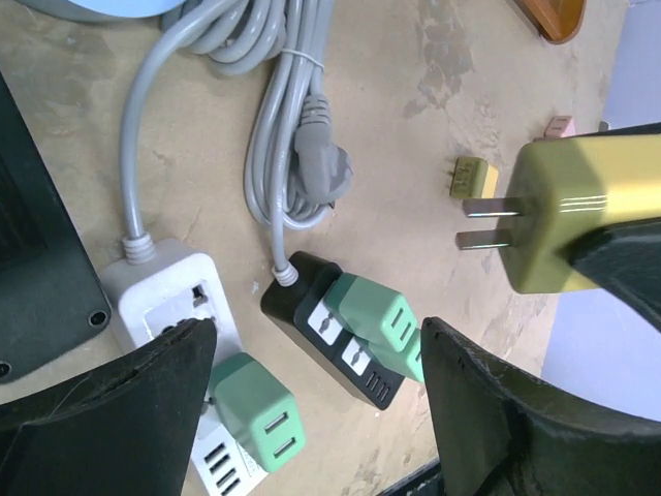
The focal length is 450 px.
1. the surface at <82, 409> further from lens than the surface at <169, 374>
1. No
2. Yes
1.
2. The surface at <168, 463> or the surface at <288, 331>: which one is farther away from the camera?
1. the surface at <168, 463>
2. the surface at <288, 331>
2.
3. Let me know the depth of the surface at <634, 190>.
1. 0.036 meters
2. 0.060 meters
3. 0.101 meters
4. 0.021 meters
3.
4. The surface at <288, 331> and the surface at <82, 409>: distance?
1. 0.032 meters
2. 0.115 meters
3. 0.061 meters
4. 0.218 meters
4.
